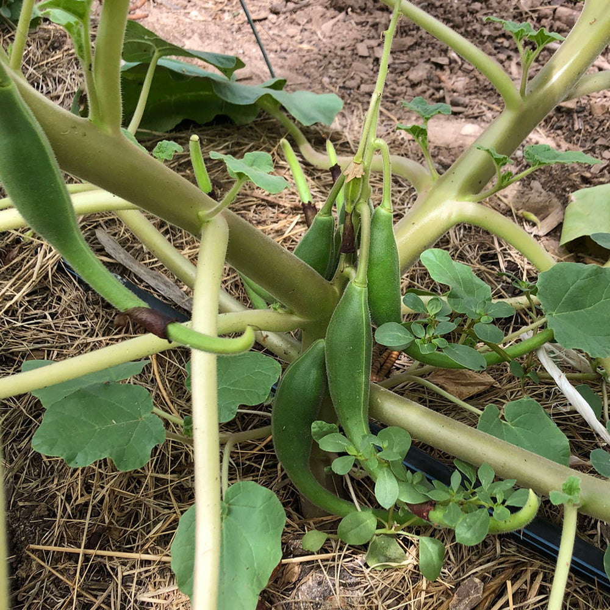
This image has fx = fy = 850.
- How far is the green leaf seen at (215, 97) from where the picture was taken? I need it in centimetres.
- 61.0 cm
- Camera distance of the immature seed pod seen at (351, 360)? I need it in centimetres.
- 38.4 cm
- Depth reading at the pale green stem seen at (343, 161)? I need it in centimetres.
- 54.6 cm
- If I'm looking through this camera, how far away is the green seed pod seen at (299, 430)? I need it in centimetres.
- 40.8 cm
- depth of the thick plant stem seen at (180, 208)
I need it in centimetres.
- 34.2 cm
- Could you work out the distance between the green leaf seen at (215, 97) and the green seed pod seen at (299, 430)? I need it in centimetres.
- 29.7 cm
